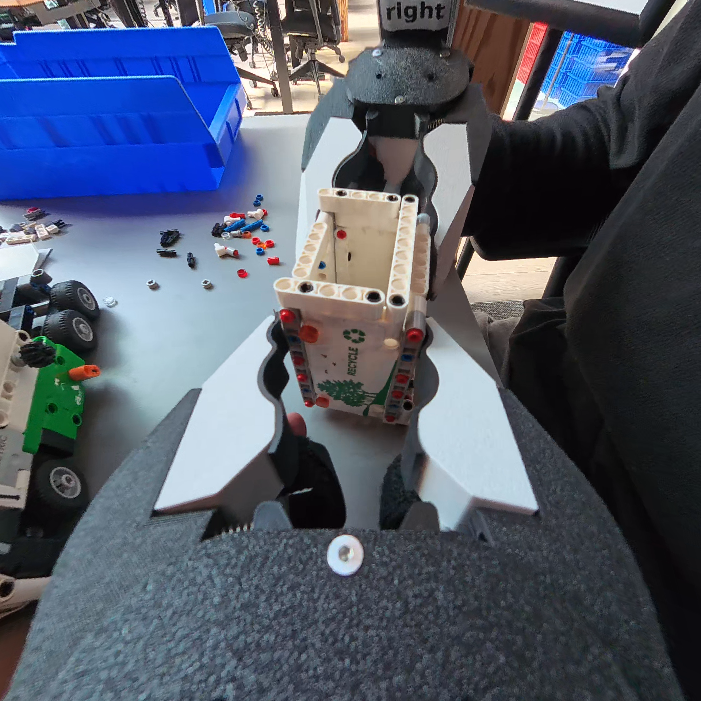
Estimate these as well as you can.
how far pixel [80, 301] from pixel [243, 458]
a: 10.9 centimeters
b: 23.3 centimeters
Answer: b: 23.3 centimeters
Please report the distance between the lens and pixel [589, 34].
a: 36.5 centimeters
b: 51.2 centimeters
Answer: a: 36.5 centimeters
Which has the larger distance to the camera, pixel [558, 10] or pixel [80, 301]?
a: pixel [80, 301]
b: pixel [558, 10]
Answer: b: pixel [558, 10]
What's the depth of pixel [305, 420] in this frame?
a: 18.3 centimeters
b: 53.0 centimeters
c: 10.7 centimeters
d: 31.1 centimeters
Answer: a: 18.3 centimeters
How far is pixel [243, 421] from where the picture was taken?
a: 7.9 centimeters
b: 11.6 centimeters
c: 3.7 centimeters
d: 5.4 centimeters
Answer: a: 7.9 centimeters
What's the camera's distance to pixel [243, 458]?
a: 3.6 centimeters
b: 6.9 centimeters
Answer: b: 6.9 centimeters
Can you tell how far pixel [13, 11] is from the camera?
a: 189.8 centimeters
b: 133.0 centimeters
c: 93.2 centimeters
Answer: a: 189.8 centimeters
